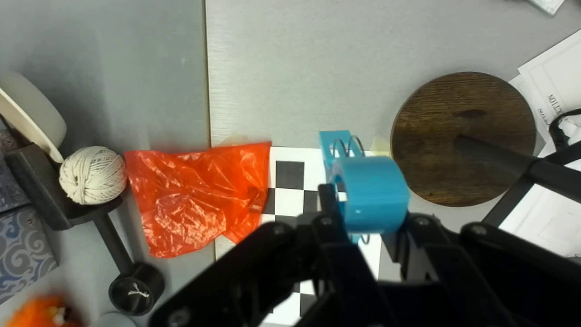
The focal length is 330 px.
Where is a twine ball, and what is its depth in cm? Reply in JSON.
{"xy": [93, 174], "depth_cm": 42.6}
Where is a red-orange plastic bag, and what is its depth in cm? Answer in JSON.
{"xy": [190, 195], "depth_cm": 46.5}
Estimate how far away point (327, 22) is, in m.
0.417
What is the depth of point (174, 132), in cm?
47.1
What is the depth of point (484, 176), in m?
0.415
